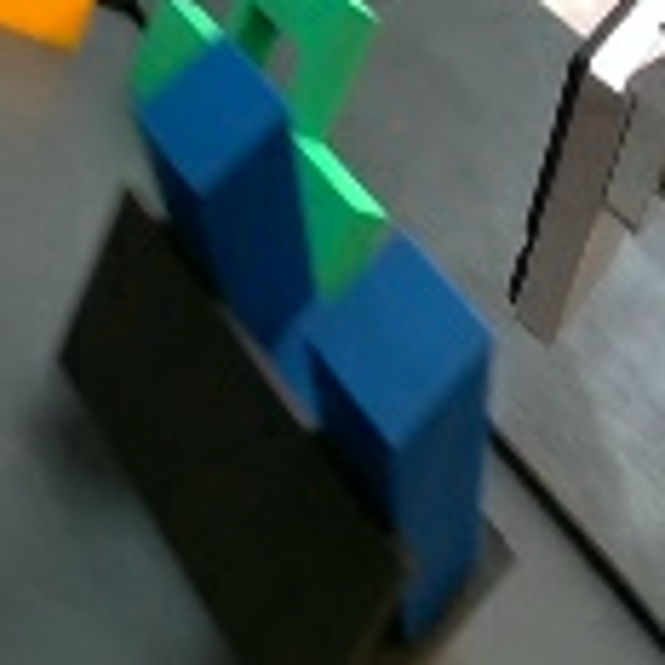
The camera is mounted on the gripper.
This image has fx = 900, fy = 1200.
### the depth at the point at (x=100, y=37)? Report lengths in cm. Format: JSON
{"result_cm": 51.8}

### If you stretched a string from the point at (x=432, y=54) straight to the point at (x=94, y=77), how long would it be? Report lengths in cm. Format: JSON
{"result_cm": 21.0}

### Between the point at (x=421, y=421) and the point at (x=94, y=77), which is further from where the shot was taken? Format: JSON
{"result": "point at (x=94, y=77)"}

